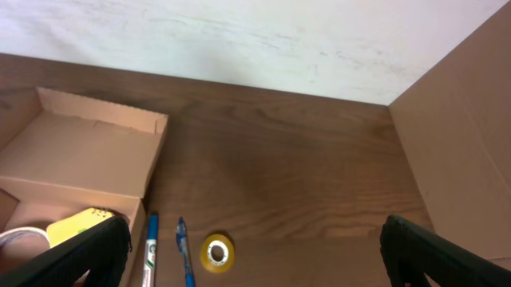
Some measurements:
Is the box seen at (81, 142) at a distance of less than 0.2 m from the tips of the gripper fingers? No
Which way and how far, on each of its three axes, should the hand travel to reach the tape roll seen at (217, 264)? Round it. 0.06 m to the left, 0.27 m down, 0.22 m forward
What's the range from the camera to the blue pen seen at (181, 228)? Round it. 0.43 m
Would a move to the left bring the gripper in line with the blue pen seen at (181, 228)? Yes
